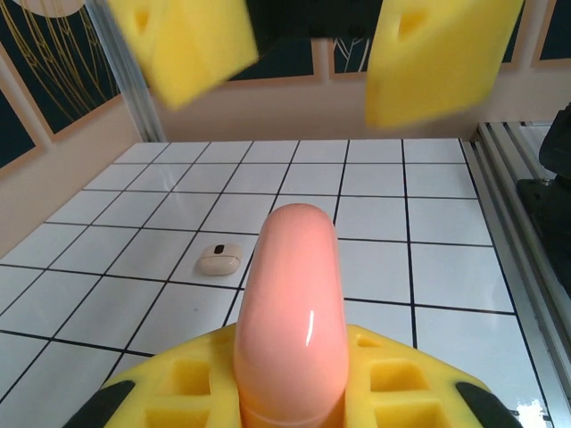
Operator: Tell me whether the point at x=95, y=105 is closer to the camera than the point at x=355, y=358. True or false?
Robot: False
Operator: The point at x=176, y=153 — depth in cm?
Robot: 75.5 cm
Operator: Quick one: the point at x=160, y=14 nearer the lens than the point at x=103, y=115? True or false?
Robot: True
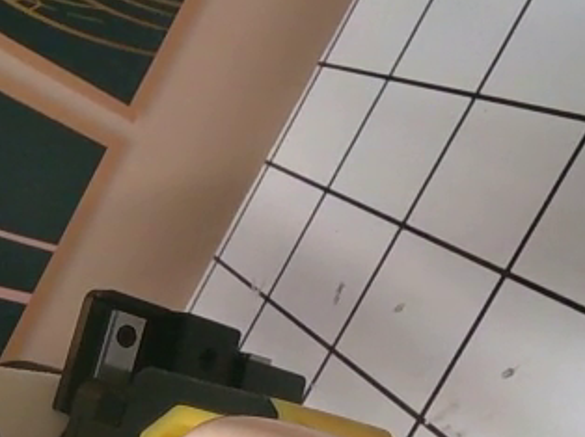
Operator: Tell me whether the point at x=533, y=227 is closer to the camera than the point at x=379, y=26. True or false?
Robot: True
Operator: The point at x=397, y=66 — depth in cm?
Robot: 59.6 cm
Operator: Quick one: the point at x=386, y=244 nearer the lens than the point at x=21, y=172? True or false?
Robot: True
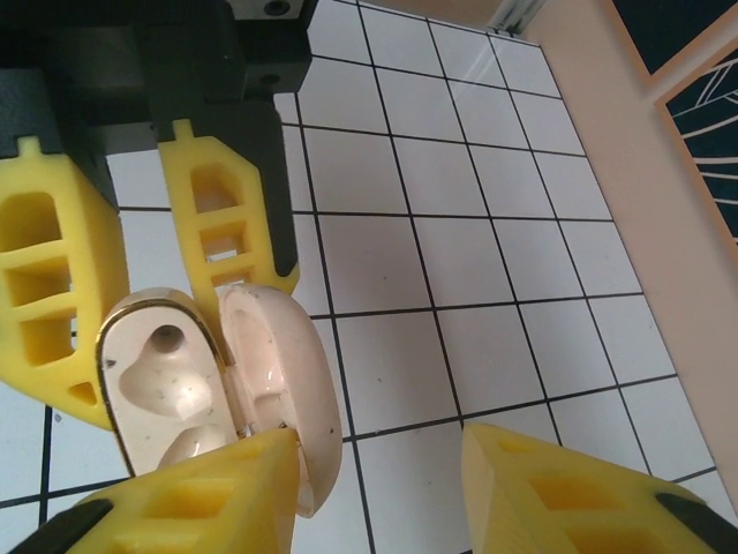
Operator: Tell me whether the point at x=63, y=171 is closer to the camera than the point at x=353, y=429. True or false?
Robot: True
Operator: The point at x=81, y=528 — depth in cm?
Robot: 5.8 cm
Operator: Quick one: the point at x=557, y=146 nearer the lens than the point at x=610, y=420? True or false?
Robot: False
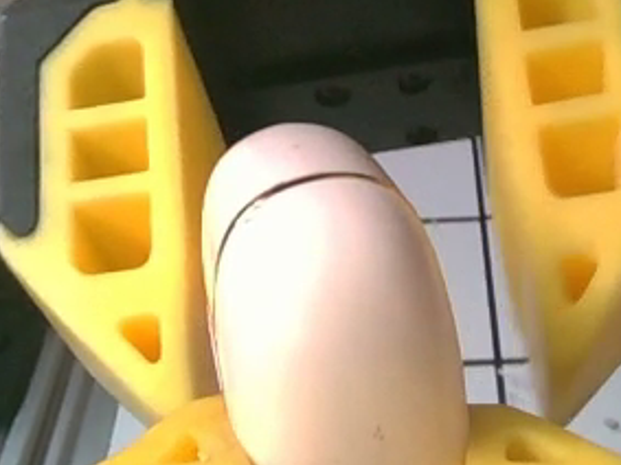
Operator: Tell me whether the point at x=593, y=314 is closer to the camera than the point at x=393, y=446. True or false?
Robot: False
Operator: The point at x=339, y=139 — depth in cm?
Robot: 9.1 cm
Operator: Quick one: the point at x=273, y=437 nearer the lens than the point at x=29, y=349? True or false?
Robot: True
